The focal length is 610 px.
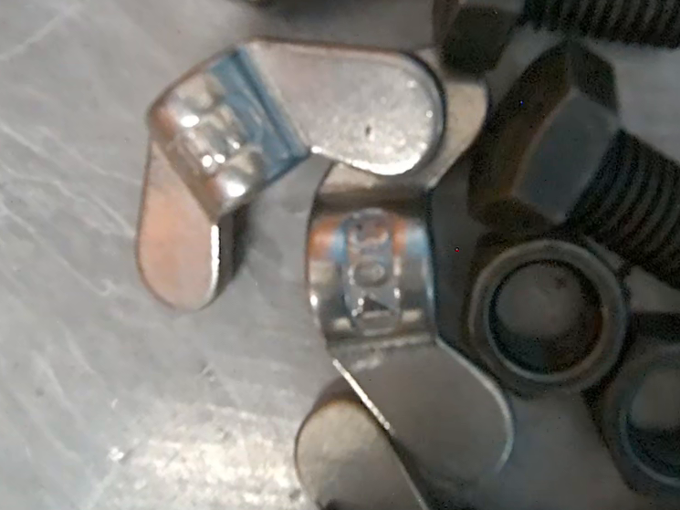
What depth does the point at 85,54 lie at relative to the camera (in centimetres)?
10.0

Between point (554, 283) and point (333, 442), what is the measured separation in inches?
1.54

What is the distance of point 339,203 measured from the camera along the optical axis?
0.082 m

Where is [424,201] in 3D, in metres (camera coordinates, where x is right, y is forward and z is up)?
(0.011, 0.080, 0.007)

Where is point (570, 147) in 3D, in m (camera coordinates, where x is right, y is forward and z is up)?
(0.026, 0.066, 0.011)

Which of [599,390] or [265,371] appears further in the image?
[265,371]

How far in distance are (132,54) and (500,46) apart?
0.193 ft

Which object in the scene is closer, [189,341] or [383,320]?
[383,320]

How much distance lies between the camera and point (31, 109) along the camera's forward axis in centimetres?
10.4

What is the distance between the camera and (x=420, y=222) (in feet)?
0.258

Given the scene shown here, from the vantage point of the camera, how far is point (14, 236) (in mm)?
109

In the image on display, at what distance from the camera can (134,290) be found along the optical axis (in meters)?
0.106

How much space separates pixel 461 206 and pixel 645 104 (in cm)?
2.9

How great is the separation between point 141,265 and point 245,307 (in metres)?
0.017

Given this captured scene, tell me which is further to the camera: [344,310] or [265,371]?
[265,371]

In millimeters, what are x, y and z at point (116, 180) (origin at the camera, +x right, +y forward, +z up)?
(-36, 103, 12)

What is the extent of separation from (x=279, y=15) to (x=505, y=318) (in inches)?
2.15

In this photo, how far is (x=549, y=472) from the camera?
96 millimetres

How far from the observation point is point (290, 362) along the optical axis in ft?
0.337

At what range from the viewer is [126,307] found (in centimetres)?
10.7

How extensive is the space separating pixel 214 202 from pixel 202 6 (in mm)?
31
